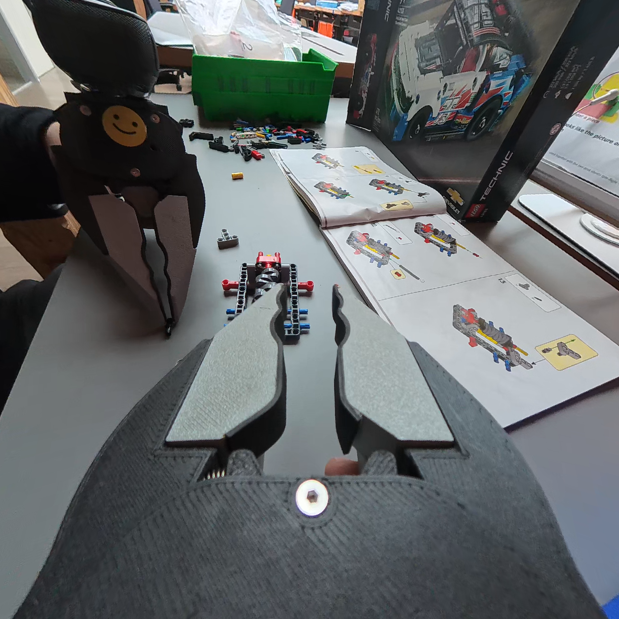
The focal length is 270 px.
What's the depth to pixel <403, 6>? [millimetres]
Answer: The camera is 461 millimetres from pixel <403, 6>.
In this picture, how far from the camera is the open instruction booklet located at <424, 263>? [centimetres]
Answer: Somewhere near 30.3 centimetres.
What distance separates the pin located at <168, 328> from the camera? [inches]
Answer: Around 8.7 inches.
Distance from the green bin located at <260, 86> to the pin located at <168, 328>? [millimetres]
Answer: Somewhere around 568 millimetres.
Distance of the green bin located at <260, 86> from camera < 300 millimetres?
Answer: no
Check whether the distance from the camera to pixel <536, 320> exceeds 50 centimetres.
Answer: no
